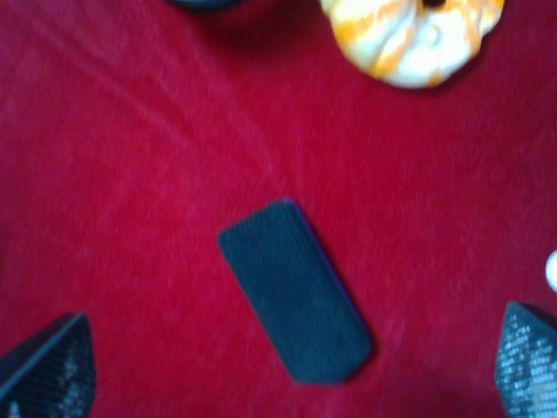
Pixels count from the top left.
Question: Next, the distance between pixel [16, 61] and the black eraser block located at [294, 289].
Answer: 23.4 centimeters

Question: Report the point-to-point distance between pixel [114, 192] and pixel [141, 92].
Answer: 6.8 centimeters

Question: What distance is pixel [114, 192] from the camera at?
Answer: 35.4 centimeters

Question: What's the distance to the black eraser block located at [294, 289] from the camera position?
Answer: 31.8 centimeters

Question: Range to pixel [246, 392]?
Answer: 36.1 centimeters

